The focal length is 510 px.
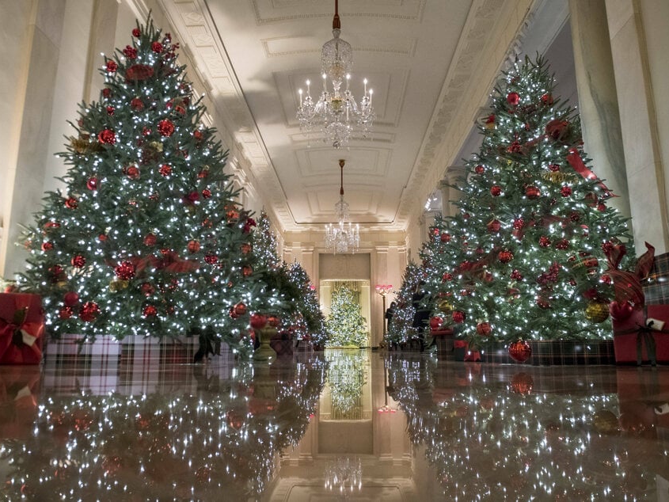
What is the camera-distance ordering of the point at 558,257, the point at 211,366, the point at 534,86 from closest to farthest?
the point at 211,366
the point at 558,257
the point at 534,86

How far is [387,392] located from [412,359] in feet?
13.3

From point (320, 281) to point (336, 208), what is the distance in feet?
22.9

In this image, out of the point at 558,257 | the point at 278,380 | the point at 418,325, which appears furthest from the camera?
the point at 418,325

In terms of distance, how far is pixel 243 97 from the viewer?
9937 mm

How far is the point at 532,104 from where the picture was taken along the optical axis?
4902mm

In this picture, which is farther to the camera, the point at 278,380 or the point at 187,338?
the point at 187,338

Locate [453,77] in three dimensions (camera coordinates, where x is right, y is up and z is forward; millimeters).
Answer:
(2120, 3103, 9078)

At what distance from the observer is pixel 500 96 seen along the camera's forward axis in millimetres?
5134

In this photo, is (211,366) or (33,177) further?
(33,177)

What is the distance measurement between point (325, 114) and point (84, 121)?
378 centimetres

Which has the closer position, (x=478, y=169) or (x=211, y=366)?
(x=211, y=366)

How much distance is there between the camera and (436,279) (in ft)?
21.4

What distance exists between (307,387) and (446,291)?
3928 mm

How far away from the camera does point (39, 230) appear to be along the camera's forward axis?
3.95 m

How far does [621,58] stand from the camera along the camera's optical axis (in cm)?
446

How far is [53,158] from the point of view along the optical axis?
16.4ft

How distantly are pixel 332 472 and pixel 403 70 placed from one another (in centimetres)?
938

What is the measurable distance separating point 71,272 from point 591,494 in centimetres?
410

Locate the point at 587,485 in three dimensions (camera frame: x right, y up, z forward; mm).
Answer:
(242, -225, 488)

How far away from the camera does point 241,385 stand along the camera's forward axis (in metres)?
1.87

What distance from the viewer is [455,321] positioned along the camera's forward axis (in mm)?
4810

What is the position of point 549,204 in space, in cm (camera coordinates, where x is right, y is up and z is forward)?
(185, 40, 438)
